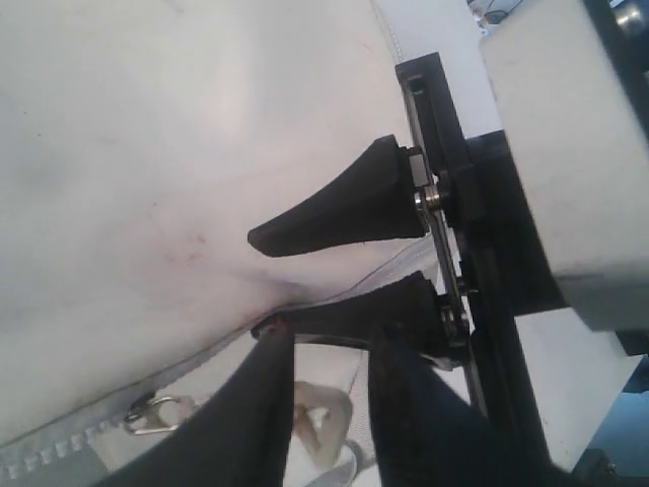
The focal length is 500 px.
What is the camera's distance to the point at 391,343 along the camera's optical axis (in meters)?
0.104

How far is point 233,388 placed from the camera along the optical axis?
0.086 meters

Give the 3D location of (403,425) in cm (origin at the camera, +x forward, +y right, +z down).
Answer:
(9.3, 1.5, 3.8)

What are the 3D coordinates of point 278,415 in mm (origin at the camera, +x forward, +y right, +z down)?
(104, -9, 40)

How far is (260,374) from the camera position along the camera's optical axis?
0.298 ft

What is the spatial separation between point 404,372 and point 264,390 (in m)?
0.026

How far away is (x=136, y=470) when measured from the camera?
2.50 inches

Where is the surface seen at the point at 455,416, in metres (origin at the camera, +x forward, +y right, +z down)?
(0.078, 0.021, 0.030)

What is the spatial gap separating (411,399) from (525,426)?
0.054 metres

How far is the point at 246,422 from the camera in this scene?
0.077 m

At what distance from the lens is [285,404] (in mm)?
113

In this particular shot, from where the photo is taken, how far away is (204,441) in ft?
0.231

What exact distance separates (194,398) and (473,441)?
217mm

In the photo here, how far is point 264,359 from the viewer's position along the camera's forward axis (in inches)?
3.79

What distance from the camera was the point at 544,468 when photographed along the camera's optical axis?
64mm
